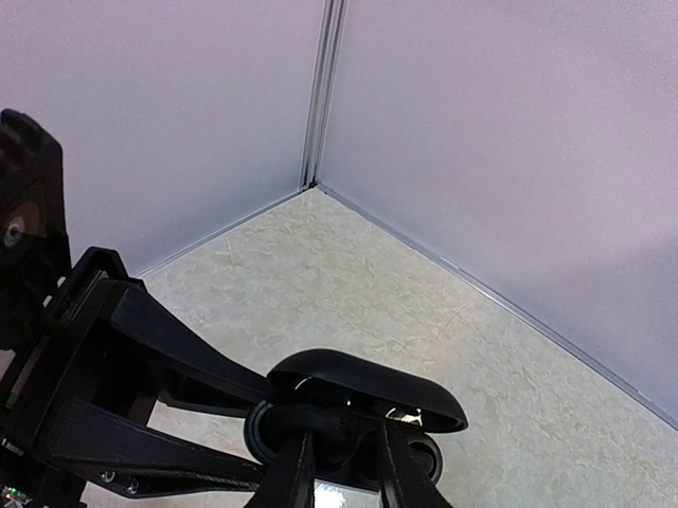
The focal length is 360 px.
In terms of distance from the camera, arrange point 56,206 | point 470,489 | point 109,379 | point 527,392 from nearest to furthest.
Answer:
point 56,206 < point 109,379 < point 470,489 < point 527,392

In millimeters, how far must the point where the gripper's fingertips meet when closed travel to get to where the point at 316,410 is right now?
12

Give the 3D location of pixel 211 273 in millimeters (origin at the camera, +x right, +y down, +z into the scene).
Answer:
(-220, 36, 589)

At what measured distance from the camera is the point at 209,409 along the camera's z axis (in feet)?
0.436

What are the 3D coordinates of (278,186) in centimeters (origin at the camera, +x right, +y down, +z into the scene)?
(-14.3, -15.1, 81.4)

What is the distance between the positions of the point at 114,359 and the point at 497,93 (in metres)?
0.597

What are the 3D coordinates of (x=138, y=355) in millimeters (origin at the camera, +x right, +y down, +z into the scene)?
(-72, 37, 112)

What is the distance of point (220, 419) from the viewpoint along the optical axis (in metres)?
0.410

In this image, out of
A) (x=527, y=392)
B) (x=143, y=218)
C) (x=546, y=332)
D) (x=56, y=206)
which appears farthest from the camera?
(x=546, y=332)

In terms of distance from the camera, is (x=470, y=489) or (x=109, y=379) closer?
(x=109, y=379)

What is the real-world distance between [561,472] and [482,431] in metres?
0.154

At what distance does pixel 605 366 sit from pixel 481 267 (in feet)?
1.112

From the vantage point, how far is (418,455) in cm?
10.2

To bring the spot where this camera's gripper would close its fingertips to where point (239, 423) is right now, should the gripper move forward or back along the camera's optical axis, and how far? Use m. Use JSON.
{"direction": "forward", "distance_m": 0.318}

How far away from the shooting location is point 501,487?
0.384 metres

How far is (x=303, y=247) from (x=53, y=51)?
528mm

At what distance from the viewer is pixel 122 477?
9.4cm

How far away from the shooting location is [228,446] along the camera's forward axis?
38.7 centimetres

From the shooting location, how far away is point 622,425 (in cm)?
45.8

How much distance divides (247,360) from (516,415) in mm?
413

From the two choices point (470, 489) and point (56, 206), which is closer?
point (56, 206)

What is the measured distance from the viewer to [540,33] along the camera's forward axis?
0.413 m

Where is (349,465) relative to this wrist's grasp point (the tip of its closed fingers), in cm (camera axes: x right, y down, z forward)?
(0.1, 1.2, 0.3)

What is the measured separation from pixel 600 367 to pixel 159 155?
0.888 meters

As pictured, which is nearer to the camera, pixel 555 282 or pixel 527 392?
pixel 527 392

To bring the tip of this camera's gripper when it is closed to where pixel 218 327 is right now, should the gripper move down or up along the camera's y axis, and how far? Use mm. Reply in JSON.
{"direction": "down", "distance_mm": 60}

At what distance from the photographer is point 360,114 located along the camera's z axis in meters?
0.699
